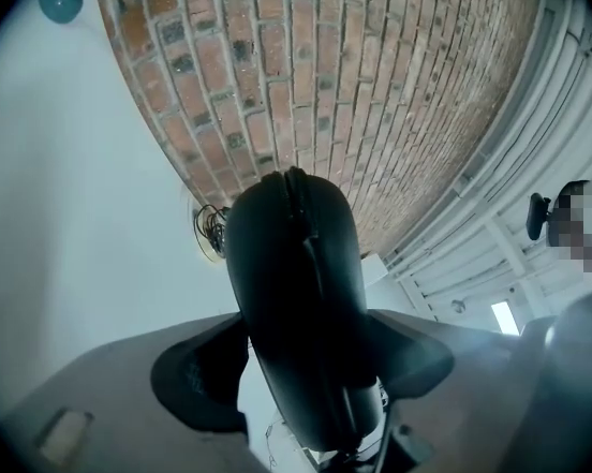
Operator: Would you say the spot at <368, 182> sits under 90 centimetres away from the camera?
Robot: yes
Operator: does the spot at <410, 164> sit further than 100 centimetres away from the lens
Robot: no
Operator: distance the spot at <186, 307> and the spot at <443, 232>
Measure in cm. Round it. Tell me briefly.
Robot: ~204 centimetres
